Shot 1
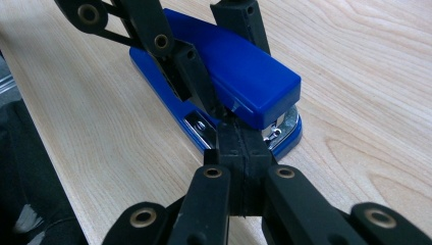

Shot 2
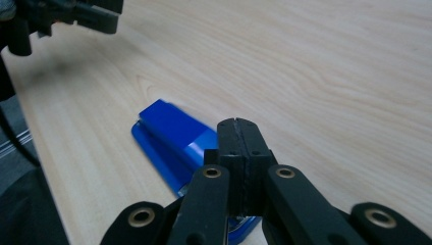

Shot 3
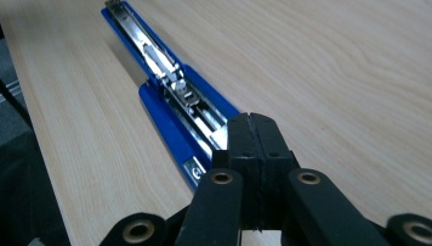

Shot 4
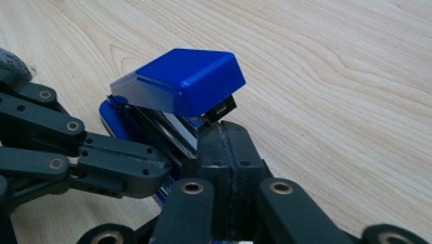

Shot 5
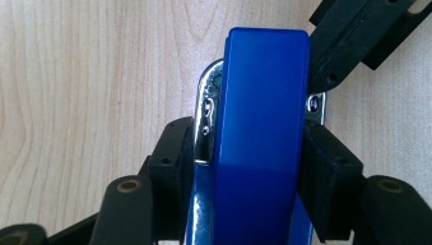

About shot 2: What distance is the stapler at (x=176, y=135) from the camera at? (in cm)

17.8 centimeters

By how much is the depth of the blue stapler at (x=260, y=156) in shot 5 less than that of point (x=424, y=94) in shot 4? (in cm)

12.7 centimeters

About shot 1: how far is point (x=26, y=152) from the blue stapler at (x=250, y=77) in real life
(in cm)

24.6 centimeters

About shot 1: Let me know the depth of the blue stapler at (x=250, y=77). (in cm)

8.2 centimeters

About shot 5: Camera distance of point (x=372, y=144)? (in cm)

12.4 centimeters

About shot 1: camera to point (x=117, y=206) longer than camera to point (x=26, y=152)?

Nope

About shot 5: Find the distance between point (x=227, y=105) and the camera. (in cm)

7.1 centimeters

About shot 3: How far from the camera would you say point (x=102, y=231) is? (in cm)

16.2 centimeters

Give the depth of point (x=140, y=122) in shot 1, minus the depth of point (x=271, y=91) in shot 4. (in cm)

-6.1 centimeters

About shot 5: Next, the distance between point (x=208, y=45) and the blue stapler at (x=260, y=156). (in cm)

8.3 centimeters

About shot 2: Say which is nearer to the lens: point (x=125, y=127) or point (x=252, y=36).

Point (x=125, y=127)

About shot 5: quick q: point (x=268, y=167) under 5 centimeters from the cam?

Nope

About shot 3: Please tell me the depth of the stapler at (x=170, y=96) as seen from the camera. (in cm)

18.3 centimeters

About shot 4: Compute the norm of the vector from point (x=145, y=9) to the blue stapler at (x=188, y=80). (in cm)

26.8 centimeters

